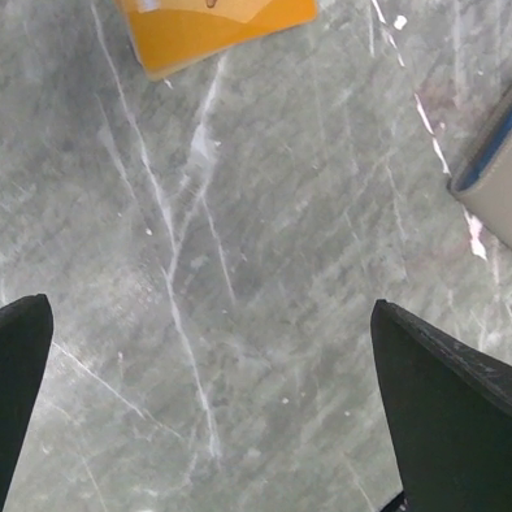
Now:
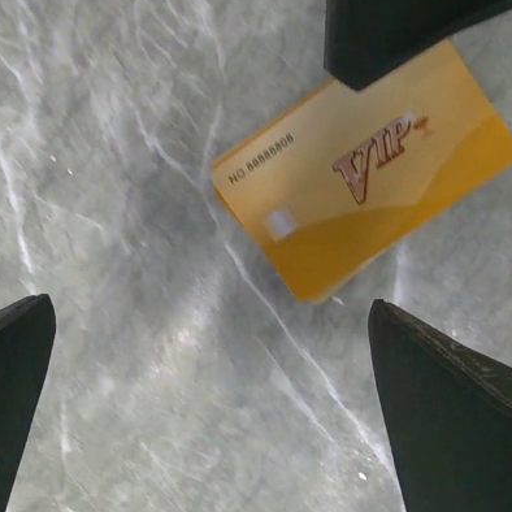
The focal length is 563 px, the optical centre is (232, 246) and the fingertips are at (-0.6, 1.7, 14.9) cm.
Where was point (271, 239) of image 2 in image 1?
[136, 9]
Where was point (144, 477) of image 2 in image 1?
out of view
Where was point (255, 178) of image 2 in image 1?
out of view
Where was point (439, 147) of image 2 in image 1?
out of view
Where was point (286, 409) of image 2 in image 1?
[104, 163]
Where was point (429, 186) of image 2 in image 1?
[256, 14]
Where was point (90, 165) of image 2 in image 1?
out of view
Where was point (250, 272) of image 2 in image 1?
[105, 36]
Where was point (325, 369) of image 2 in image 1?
[144, 137]
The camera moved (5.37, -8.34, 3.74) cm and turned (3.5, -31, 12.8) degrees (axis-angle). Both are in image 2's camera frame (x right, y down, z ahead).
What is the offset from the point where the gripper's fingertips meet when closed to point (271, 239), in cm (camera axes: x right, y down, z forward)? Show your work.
Same point in image 1: (136, 9)
Lens distortion: small
With the camera's turn undone = (136, 9) rotated by (-3.5, 31, -12.8) degrees = (398, 34)
Shift in y = 34 − 239 = -205 px
Pixels from centre = 34 − 246 = -212 px
Depth = (focal length × move down − pixels from centre × move ahead) / shift = (563 × (-8.34) − (-212) × 3.74) / (-205) = (-4695.42 − (-792.88)) / (-205) = -3902.54 / (-205) = 19.0 cm
Right of the camera = (x − centre x) × depth / focal length = (271 − 232) × 19.0 / 563 = 1.3 cm
Down from the camera = (y − centre y) × depth / focal length = (239 − 246) × 19.0 / 563 = -0.2 cm
From the fingertips = (right, down, depth) − fingertips = (1.3, -0.2, 19.0) − (-0.6, 1.7, 14.9) = (1.9, -1.9, 4.1) cm
Between the fingers? no
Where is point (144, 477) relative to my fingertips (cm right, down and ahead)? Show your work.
Same point in image 1: out of view, so can't triangulate
Depth ≈ 21.7 cm
Right of the camera = (x − centre x) × depth / focal length = (144 − 232) × 21.7 / 563 = -3.4 cm
Down from the camera = (y − centre y) × depth / focal length = (477 − 246) × 21.7 / 563 = 8.9 cm
From the fingertips = (right, down, depth) − fingertips = (-3.4, 8.9, 21.7) − (-0.6, 1.7, 14.9) = (-2.8, 7.2, 6.8) cm
Between the fingers? no
